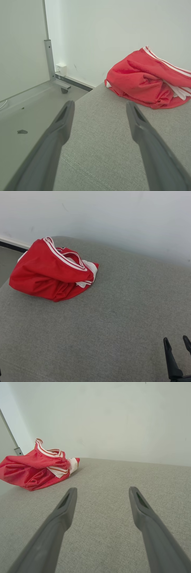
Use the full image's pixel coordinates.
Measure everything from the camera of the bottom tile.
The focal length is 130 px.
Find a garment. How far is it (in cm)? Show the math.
Location: (36, 469)
Endpoints: (26, 489), (46, 450)
Size in the image = √((46 - 26)² + (489 - 450)²) = 44 px
Actual size ≈ 13.5 cm
Distance = focal length · actual size / size in the image = 130 · 13.5 / 44 = 39.9 cm
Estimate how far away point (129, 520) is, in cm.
22.7
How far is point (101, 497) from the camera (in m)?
0.295
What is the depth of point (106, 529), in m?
0.223
